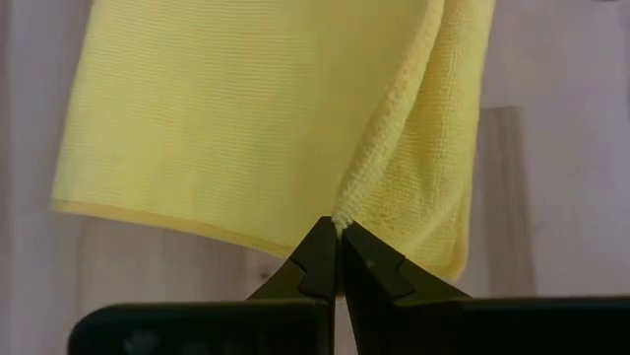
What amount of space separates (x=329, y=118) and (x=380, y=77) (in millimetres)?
30

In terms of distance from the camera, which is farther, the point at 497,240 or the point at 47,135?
the point at 47,135

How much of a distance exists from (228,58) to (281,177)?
2.55 inches

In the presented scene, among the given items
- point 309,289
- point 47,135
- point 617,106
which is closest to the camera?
point 309,289

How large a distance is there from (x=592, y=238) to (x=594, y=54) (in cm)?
8.3

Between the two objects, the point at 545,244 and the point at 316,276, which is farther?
the point at 545,244

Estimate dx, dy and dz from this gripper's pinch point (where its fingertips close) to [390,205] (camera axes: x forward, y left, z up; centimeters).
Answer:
(1.1, -1.8, 0.8)

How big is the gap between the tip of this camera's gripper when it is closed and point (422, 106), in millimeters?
59

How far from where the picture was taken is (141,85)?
6.27 inches

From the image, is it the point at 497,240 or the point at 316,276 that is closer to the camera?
the point at 316,276

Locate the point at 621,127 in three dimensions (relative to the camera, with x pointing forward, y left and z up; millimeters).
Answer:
(141, -137, 22)

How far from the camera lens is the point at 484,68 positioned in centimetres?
14.9

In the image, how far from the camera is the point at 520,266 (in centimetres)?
14.5

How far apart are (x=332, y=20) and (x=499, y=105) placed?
3.48 inches

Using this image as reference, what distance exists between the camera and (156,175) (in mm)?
158

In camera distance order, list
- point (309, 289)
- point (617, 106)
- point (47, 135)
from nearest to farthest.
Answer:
point (309, 289), point (617, 106), point (47, 135)

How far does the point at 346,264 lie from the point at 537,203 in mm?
108

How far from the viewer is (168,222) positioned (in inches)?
6.18

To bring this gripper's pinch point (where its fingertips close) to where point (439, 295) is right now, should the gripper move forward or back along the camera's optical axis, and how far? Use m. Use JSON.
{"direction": "back", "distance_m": 0.049}

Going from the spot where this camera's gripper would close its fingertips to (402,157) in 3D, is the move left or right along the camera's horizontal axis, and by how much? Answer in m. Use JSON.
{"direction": "right", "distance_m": 0.024}

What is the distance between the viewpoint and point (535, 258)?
144 millimetres

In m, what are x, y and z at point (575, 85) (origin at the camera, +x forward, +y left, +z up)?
(0.144, -0.119, 0.042)

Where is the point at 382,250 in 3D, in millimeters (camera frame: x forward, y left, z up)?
(80, -17, -18)

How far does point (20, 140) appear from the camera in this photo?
0.586 feet

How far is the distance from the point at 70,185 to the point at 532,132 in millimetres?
221

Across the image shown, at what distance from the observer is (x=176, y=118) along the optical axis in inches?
6.27

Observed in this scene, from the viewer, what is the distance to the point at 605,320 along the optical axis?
0.115ft
